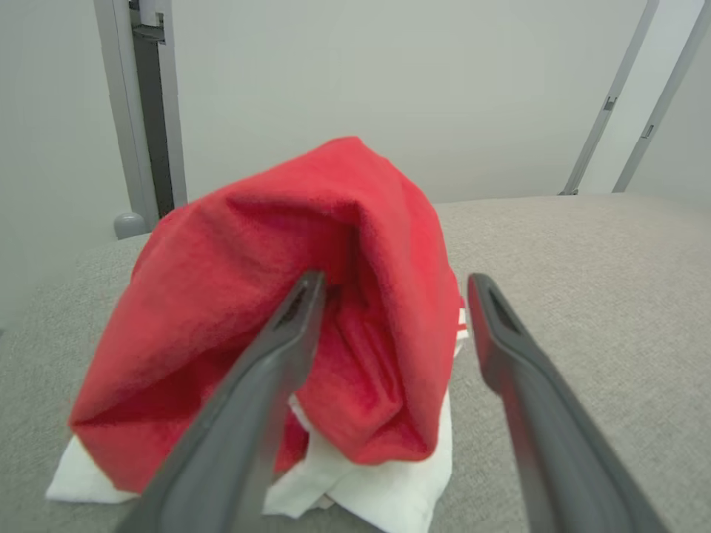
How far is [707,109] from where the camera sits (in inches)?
29.35

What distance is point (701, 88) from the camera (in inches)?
29.62

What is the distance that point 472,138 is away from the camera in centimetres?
77.6

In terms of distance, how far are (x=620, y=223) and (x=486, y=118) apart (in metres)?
0.418

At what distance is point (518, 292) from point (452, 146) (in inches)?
22.28

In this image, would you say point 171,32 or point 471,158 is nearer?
point 171,32

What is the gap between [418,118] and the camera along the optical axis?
683mm

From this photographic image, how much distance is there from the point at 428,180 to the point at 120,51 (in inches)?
21.83

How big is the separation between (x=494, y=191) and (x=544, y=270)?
0.664 metres

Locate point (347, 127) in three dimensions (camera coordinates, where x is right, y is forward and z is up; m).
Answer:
(-0.013, 0.623, 0.237)

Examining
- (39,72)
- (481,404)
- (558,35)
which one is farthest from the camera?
(558,35)

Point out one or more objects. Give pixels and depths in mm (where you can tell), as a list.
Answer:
- red garment (261, 296)
- seat (669, 310): 278 mm

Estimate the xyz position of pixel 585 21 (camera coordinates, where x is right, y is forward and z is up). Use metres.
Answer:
(0.514, 0.740, 0.556)

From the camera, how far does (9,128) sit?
431mm

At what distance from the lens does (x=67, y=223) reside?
514 mm

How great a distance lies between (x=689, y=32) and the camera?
74.8cm

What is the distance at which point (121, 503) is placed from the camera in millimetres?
151

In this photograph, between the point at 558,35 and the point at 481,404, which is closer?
the point at 481,404
